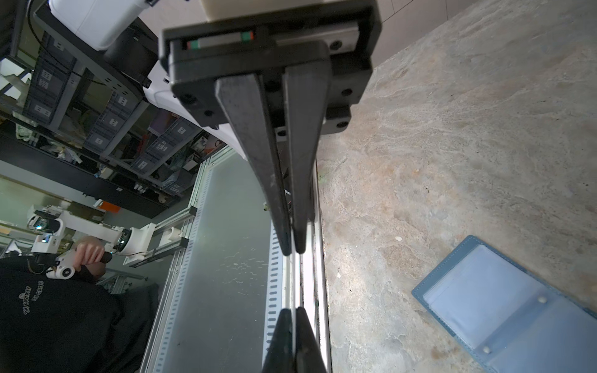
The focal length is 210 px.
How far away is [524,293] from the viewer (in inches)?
8.59

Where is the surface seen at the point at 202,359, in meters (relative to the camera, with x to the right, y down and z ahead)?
(-0.188, 0.326, 0.462)

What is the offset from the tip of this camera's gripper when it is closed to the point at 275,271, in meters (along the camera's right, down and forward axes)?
(-0.026, 0.087, 0.344)

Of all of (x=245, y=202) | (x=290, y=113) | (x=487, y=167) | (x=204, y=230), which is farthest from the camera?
(x=204, y=230)

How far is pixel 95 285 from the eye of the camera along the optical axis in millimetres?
842

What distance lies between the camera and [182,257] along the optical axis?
698 mm

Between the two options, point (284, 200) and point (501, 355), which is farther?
point (501, 355)

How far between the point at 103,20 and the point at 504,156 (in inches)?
19.94

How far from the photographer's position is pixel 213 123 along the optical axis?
0.123 m

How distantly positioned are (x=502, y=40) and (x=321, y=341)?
55.5 centimetres

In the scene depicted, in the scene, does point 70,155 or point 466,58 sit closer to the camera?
point 466,58

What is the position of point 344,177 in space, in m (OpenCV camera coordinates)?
(0.118, -0.044, 0.435)

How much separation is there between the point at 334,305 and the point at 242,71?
345 mm

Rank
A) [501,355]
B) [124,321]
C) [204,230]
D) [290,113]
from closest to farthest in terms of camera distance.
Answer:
[290,113] → [501,355] → [204,230] → [124,321]

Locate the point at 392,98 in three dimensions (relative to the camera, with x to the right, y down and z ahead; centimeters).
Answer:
(22.2, -20.4, 44.5)

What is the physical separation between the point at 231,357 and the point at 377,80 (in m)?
0.650

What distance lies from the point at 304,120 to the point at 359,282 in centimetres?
30.9

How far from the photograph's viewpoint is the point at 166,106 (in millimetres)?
322

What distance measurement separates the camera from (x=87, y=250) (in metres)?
0.785

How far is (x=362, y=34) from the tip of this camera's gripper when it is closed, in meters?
0.128

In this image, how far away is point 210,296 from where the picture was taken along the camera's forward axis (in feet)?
1.744

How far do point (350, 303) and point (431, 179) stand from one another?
222mm

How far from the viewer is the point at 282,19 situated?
0.084 meters

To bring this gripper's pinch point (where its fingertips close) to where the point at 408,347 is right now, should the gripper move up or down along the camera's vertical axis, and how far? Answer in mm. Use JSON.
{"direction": "down", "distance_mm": 123}

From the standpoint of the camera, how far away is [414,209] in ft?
1.078

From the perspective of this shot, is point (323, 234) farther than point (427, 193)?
Yes

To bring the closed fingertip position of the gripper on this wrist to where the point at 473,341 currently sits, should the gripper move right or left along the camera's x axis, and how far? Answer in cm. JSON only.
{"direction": "right", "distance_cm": 20.3}
